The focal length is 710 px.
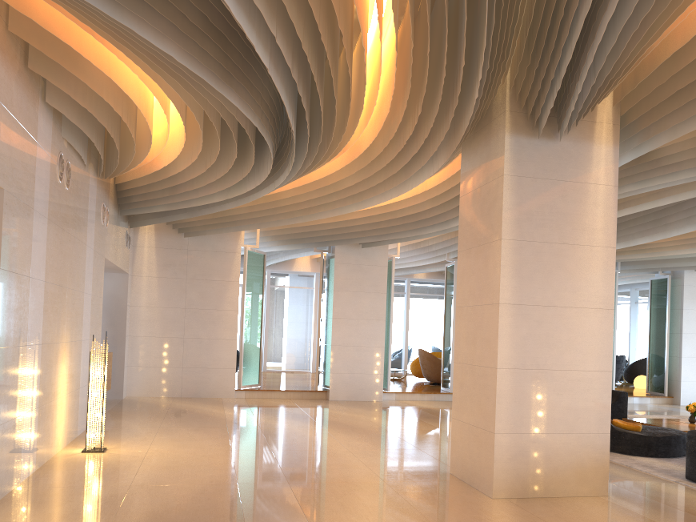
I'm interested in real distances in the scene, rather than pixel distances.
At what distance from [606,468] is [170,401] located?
10.1m

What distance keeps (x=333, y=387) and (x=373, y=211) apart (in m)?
4.46

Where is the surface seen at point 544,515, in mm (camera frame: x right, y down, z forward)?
(1721, 2226, 5980)

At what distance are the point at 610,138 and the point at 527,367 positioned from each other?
8.15ft

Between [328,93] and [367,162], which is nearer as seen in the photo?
[328,93]

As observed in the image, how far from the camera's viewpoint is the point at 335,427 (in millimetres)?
11440

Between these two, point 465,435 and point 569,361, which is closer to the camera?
point 569,361

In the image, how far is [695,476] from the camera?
7458 millimetres

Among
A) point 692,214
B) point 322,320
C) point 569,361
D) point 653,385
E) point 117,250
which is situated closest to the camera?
point 569,361

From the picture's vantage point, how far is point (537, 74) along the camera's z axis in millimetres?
6267

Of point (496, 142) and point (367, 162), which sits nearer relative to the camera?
point (496, 142)

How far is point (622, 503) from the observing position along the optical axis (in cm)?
651

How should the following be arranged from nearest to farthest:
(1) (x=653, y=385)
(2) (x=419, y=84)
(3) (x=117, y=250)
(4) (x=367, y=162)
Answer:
(2) (x=419, y=84)
(4) (x=367, y=162)
(3) (x=117, y=250)
(1) (x=653, y=385)

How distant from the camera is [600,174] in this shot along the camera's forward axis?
7.08m

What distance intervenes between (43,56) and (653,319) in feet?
54.9

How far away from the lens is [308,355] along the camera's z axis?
77.5 feet

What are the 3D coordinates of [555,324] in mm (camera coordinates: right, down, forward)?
(2043, 622, 6847)

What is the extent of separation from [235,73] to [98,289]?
5.96 m

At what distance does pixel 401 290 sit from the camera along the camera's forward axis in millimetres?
24441

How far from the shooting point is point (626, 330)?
24874 mm

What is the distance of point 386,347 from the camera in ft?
55.3

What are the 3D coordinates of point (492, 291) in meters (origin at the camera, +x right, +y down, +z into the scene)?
(1.43, 0.30, 6.95)

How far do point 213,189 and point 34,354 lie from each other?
4474 mm
